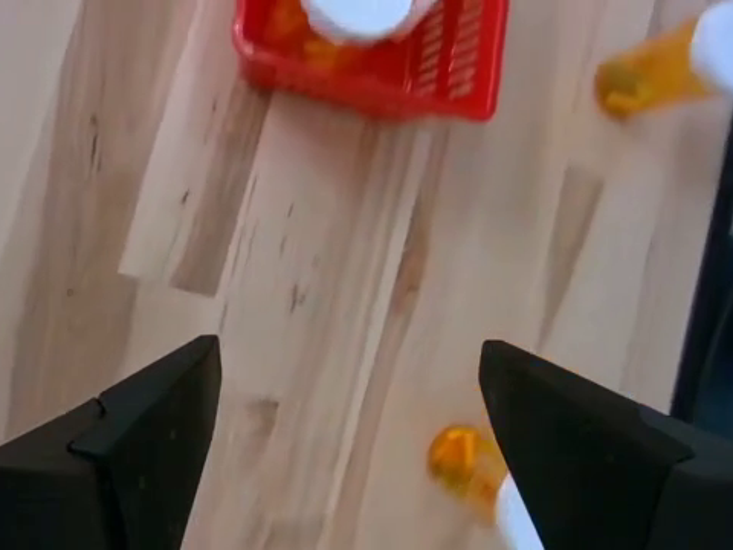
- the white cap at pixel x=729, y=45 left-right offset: right 0.197 meters
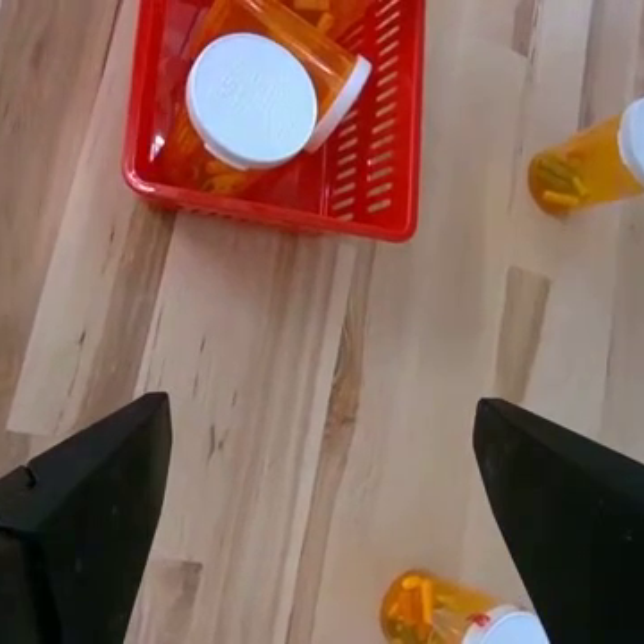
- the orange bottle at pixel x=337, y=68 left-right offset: right 0.013 meters
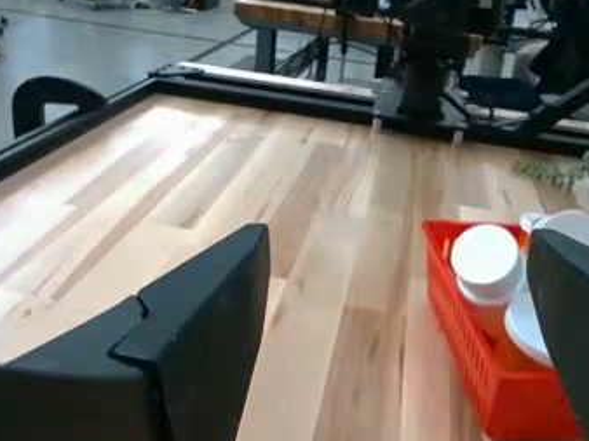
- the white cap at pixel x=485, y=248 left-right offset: right 0.059 meters
